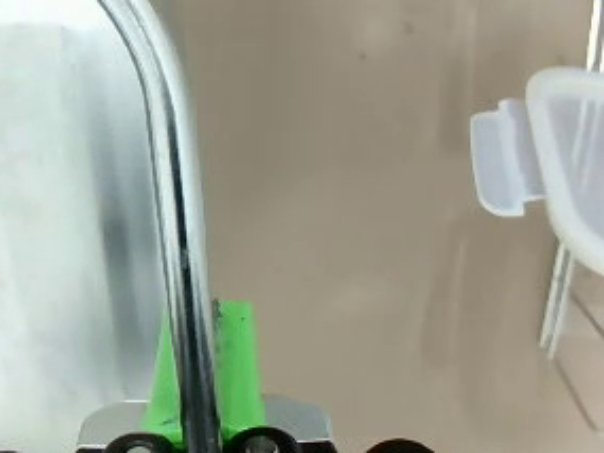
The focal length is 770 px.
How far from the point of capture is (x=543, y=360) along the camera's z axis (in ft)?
1.36

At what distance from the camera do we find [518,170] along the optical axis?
0.28 metres

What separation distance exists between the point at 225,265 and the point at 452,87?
5.97 inches

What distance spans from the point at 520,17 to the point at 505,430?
22.9 centimetres

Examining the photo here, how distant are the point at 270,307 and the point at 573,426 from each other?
0.629 ft

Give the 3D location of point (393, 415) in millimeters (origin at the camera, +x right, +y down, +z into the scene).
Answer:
(54, 108, 432)

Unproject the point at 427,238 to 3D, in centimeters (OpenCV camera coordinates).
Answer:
(6.6, 0.6, 40.0)

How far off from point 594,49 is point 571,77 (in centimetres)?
5.0

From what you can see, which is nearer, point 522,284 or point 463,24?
point 463,24

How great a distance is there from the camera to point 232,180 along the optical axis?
1.312 ft

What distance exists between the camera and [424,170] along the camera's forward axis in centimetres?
39.0

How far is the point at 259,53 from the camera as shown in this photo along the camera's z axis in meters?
0.38

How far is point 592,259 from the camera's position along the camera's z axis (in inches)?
9.56

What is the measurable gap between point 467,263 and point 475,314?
0.03 meters

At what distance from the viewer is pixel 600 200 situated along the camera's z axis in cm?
26.6

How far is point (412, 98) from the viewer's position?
1.248 ft

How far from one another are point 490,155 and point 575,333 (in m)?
0.17

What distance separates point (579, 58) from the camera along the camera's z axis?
368 mm

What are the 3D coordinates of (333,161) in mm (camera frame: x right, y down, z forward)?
(16, -33, 393)

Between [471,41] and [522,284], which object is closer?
[471,41]
